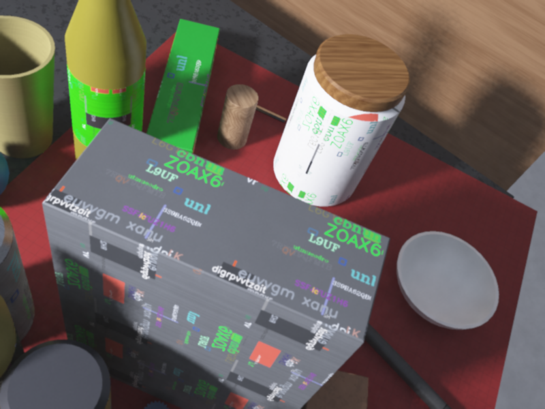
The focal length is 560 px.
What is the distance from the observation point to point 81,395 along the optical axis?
0.282 m

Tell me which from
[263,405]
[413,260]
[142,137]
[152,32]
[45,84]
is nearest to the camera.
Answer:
[142,137]

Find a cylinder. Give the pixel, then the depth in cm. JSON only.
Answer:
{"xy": [237, 116], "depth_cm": 53.6}

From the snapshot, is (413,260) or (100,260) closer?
(100,260)

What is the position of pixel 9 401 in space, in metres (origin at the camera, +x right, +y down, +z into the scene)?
(-0.129, 0.097, 0.274)

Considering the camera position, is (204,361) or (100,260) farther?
(204,361)

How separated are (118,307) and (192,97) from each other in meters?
0.291

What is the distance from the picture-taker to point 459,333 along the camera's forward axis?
0.511 m

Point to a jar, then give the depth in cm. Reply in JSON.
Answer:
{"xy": [340, 118], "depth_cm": 45.6}

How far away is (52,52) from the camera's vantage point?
44.6cm

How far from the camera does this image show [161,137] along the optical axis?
20.33 inches

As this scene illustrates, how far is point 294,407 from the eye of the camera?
13.36 inches

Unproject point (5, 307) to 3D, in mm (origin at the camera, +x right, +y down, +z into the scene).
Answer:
(-139, 54, 291)

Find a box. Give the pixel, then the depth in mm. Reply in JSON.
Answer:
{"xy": [206, 276], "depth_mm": 255}

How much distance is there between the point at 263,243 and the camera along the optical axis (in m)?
0.269

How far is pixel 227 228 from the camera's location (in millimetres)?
269

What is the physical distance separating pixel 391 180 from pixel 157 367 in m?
0.337

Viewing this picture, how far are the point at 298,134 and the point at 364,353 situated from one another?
0.200 meters

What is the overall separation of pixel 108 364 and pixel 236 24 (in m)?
0.456

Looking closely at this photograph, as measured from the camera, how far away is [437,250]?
1.782ft
